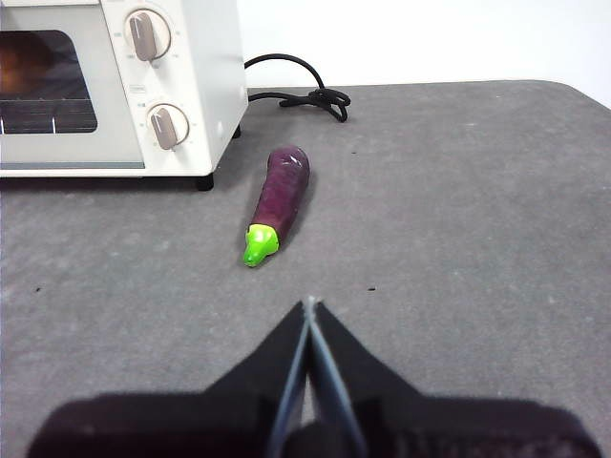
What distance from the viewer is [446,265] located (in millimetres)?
338

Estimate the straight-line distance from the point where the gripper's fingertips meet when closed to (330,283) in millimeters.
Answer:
191

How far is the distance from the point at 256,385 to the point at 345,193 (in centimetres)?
36.7

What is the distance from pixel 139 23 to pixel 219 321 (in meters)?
0.236

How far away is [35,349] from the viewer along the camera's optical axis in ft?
0.903

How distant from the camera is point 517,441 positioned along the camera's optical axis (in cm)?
5.3

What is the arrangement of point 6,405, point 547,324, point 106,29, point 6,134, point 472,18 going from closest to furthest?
point 6,405 < point 547,324 < point 106,29 < point 6,134 < point 472,18

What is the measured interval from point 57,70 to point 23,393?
0.863 feet

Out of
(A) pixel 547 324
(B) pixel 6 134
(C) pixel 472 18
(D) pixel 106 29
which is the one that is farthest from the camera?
(C) pixel 472 18

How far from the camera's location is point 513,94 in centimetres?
69.0

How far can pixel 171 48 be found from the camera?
0.351 meters

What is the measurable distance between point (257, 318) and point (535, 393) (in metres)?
0.174

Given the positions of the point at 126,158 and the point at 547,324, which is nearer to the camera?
the point at 547,324

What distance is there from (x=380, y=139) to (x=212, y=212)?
9.96 inches

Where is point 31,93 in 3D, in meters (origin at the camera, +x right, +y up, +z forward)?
(-0.249, 0.119, 0.380)

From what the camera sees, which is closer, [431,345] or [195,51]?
[431,345]

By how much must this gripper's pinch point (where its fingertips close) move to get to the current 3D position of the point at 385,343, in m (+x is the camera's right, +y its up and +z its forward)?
(0.046, -0.048, 0.140)

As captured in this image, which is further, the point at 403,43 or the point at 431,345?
the point at 403,43

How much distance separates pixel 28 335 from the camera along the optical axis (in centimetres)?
28.6

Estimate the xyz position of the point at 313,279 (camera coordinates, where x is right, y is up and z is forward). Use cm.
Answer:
(0.0, -3.9, 32.8)

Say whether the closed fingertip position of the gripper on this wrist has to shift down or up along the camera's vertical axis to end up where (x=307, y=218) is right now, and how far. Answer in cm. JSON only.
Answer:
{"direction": "up", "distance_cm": 3.4}

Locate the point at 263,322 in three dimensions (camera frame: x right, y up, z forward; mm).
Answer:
(-33, -65, 292)

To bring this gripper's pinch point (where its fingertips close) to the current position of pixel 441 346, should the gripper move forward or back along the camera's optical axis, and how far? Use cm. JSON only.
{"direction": "forward", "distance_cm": 13.8}

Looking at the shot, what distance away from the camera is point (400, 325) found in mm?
286

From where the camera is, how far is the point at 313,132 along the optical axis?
58.3 cm

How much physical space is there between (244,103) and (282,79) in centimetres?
22.8

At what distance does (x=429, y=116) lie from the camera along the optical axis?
61.8 centimetres
